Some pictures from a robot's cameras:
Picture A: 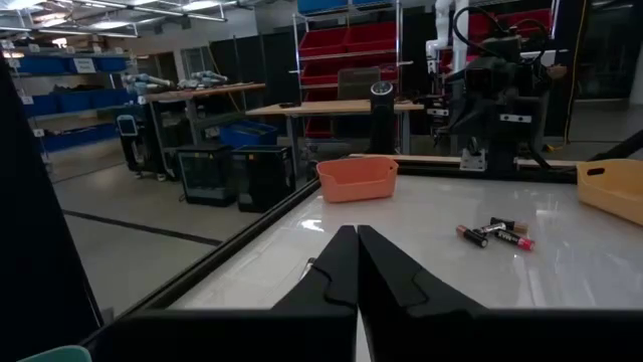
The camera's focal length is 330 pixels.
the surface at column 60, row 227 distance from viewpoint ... 1.24 m
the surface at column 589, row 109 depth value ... 4.40 m
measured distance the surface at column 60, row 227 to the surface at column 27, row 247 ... 0.12 m
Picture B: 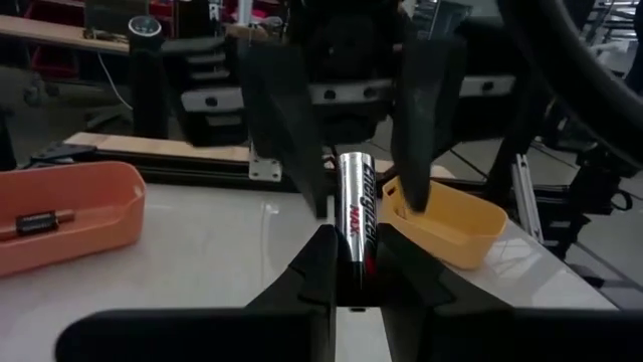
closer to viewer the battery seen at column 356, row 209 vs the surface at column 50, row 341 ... The battery seen at column 356, row 209
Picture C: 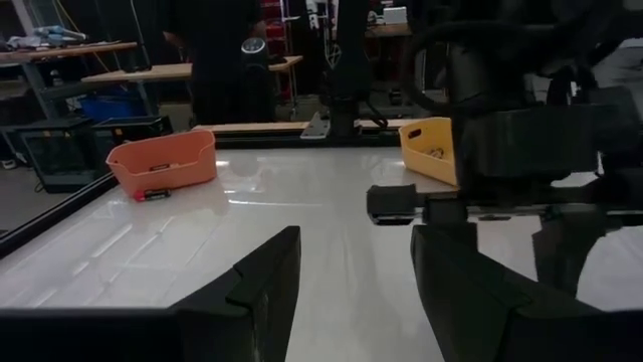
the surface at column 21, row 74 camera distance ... 2.90 m
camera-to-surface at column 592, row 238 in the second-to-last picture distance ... 2.38 m
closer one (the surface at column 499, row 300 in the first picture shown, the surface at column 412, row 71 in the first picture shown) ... The surface at column 499, row 300 in the first picture shown
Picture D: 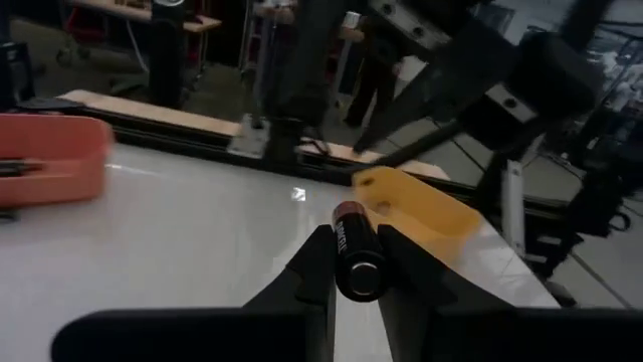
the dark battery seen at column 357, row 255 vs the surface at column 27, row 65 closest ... The dark battery seen at column 357, row 255
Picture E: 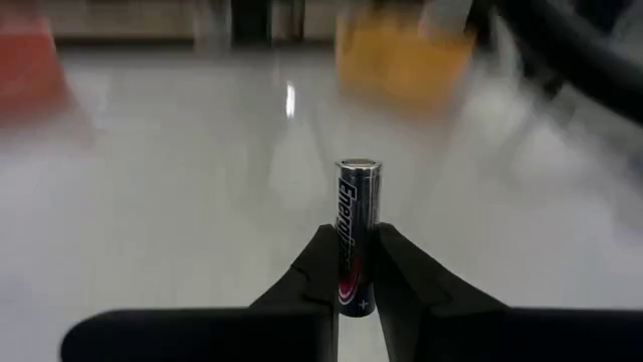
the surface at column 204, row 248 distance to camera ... 0.22 m
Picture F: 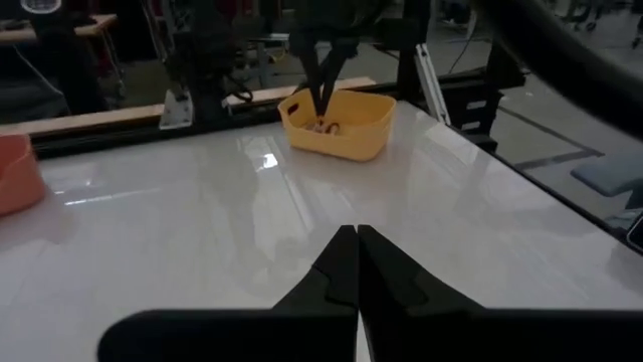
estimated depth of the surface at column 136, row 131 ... 0.52 m
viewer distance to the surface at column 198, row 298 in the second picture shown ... 0.30 m
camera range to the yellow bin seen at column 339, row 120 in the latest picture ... 0.52 m
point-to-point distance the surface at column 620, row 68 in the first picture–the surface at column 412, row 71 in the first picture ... 2.73 m
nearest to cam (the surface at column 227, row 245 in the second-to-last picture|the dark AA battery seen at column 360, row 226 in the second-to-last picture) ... The dark AA battery seen at column 360, row 226 in the second-to-last picture
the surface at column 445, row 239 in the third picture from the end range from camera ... 0.36 m
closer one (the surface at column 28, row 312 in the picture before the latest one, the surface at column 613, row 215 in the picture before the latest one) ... The surface at column 28, row 312 in the picture before the latest one
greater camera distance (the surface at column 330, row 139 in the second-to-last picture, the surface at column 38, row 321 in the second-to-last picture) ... The surface at column 330, row 139 in the second-to-last picture
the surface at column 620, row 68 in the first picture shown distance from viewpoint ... 3.96 m
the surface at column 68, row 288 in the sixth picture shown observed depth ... 0.29 m
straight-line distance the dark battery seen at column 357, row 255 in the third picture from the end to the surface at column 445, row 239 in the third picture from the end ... 0.31 m
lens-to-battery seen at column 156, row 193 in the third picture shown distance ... 0.48 m
